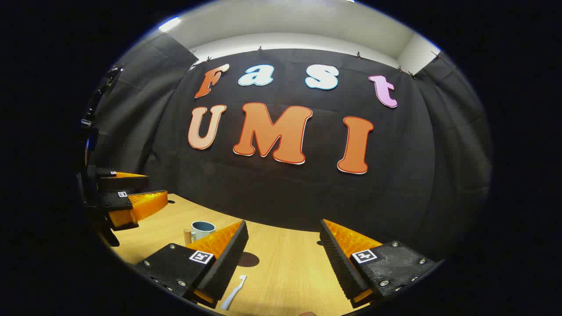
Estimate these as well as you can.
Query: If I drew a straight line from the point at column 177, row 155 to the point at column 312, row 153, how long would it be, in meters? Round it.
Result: 0.89 m
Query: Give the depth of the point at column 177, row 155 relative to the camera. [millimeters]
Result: 781 mm
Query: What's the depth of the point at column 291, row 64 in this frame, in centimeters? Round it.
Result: 69 cm
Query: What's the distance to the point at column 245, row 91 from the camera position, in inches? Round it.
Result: 28 in
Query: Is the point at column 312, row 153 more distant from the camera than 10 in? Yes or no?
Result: yes
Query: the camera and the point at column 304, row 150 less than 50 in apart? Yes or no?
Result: yes
